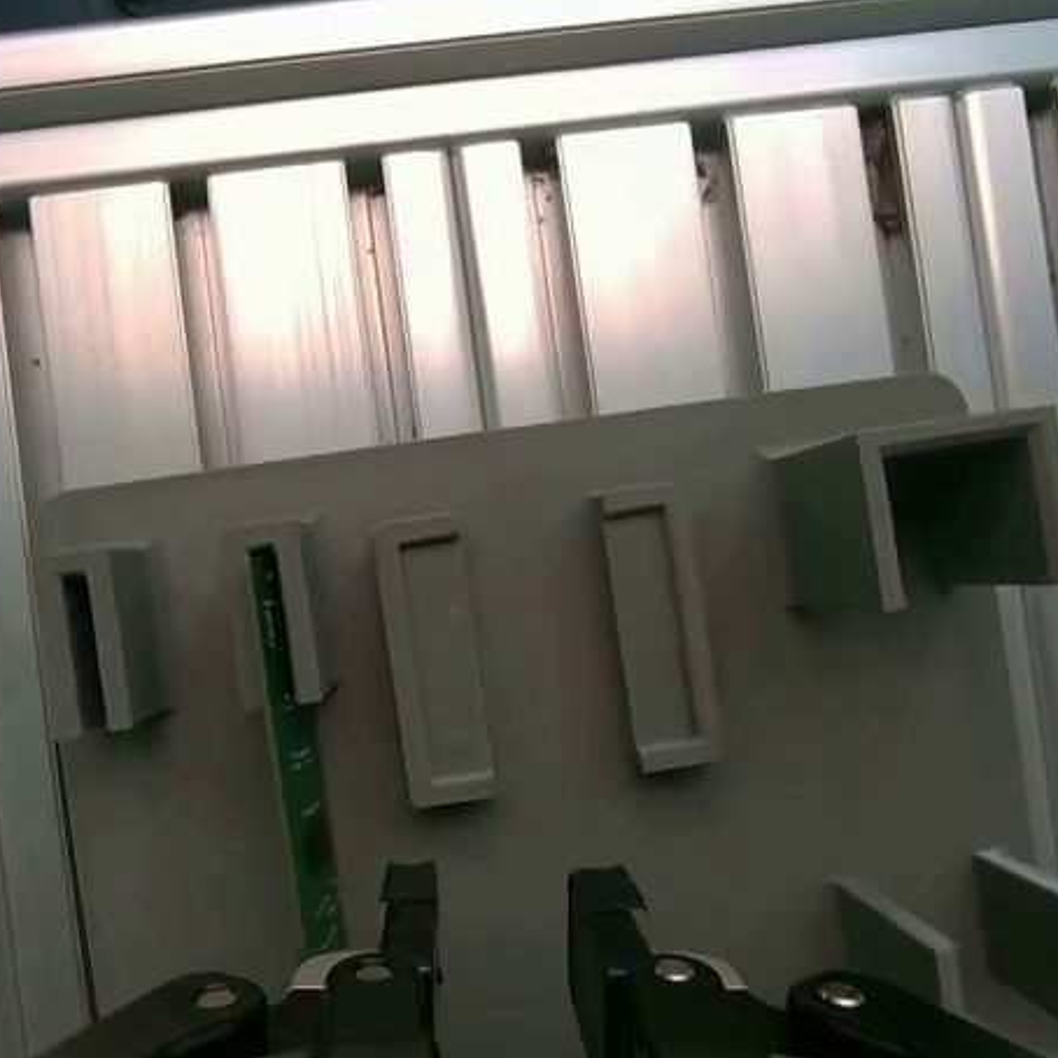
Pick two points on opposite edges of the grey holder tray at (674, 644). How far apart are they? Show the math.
Physical span: about 20.7 cm
Edge pixels: (75, 861), (1015, 734)
Apparent span = sqrt((1015 - 75)^2 + (861 - 734)^2) = 949 px
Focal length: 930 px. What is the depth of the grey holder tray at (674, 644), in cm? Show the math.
Distance = focal length * physical span / apparent span = 930 * 20.7 / 949 = 20.3 cm
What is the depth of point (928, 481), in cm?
19.5
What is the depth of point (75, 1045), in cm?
9.7
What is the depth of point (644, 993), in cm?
10.6
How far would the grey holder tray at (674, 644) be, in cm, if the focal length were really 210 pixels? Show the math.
Distance = focal length * physical span / apparent span = 210 * 20.7 / 949 = 4.6 cm
